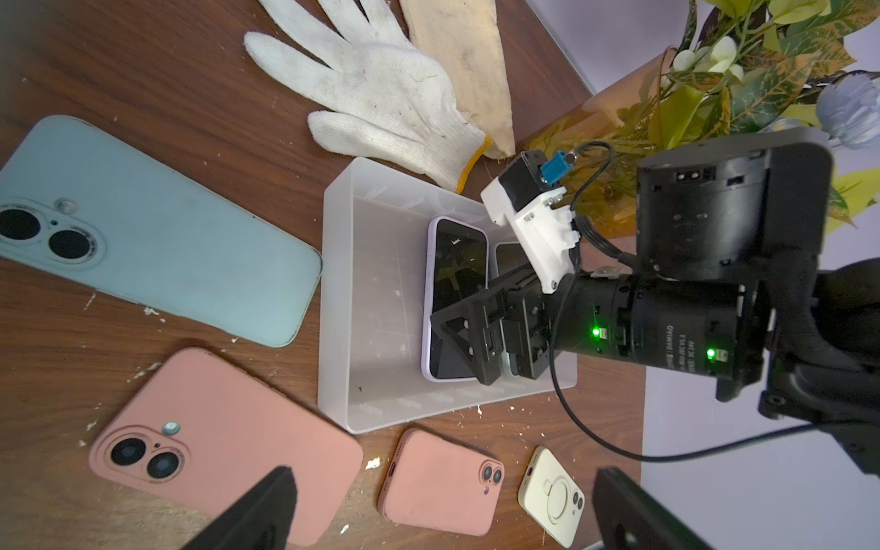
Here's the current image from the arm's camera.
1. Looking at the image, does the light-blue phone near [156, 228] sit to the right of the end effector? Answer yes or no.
no
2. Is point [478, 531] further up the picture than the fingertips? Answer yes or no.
no
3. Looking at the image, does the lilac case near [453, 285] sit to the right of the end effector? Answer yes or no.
yes
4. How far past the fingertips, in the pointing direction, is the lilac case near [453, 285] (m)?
0.224 m
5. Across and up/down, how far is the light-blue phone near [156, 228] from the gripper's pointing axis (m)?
0.167 m left and 0.037 m up
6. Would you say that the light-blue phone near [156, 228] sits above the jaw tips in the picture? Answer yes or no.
yes
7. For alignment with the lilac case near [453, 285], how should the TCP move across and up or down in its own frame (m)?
0.014 m right and 0.051 m down
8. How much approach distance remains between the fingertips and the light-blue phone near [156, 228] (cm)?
11.5 cm
